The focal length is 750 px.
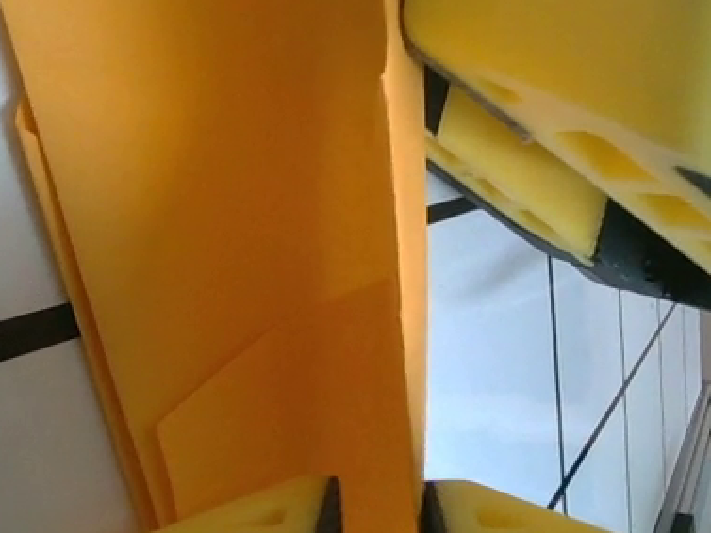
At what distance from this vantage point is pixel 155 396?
9.0 centimetres

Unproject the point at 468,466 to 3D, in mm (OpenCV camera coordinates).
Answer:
(27, 47, 176)

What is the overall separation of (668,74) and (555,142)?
21mm

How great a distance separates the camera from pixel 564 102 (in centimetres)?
7.8

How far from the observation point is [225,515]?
80mm

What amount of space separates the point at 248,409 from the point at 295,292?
1.6 cm

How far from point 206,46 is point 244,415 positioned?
0.047 meters

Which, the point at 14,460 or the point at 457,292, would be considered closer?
the point at 14,460

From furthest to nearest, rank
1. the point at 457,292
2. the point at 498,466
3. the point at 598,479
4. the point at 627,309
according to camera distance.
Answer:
1. the point at 627,309
2. the point at 598,479
3. the point at 498,466
4. the point at 457,292

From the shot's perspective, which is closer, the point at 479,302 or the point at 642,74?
the point at 642,74

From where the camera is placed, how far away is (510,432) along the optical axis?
7.93 inches

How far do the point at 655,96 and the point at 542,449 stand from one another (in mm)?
173

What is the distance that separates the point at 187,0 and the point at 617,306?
27.0cm

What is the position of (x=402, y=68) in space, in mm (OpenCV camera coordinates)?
(6, -25, 94)

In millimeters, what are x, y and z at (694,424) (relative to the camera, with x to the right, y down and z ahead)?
(254, 118, 554)

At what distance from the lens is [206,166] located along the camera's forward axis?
0.092m

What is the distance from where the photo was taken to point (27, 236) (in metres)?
0.077

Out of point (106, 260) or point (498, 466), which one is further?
point (498, 466)

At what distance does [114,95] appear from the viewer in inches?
3.27

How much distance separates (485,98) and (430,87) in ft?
0.112

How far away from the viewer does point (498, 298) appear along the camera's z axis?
193 mm

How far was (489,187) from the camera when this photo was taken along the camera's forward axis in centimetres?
13.9

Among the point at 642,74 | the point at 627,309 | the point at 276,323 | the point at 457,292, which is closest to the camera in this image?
the point at 642,74
